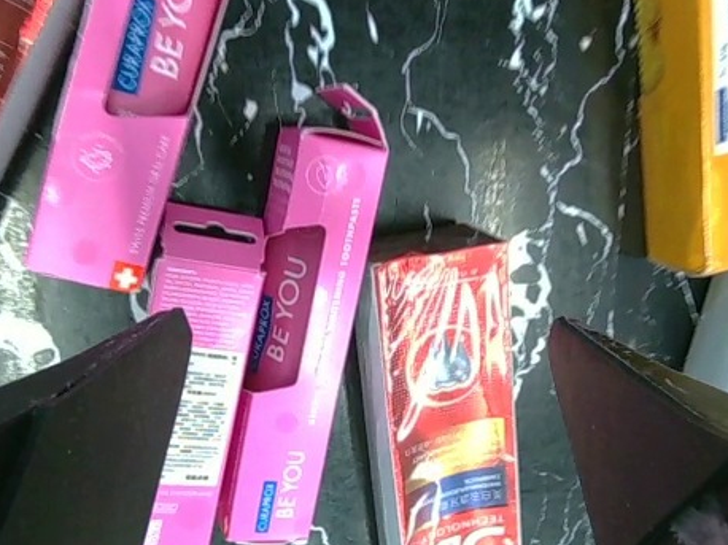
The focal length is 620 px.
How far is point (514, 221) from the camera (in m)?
0.289
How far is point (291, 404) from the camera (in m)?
0.231
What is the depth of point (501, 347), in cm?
25.2
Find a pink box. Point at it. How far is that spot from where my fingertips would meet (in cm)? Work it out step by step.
Where the fingertips would meet: pixel (372, 332), depth ~ 14.9 cm
Pink box: pixel (326, 170), depth ~ 21.6 cm
Forward = object depth - fingertip depth = 21.6 - 14.9 = 6.7 cm
Right of the fingertips ~ -1.7 cm
Down from the fingertips ~ -4.8 cm
Total distance = sqrt(forward**2 + right**2 + down**2) = sqrt(6.7**2 + (-1.7)**2 + (-4.8)**2) = 8.4 cm
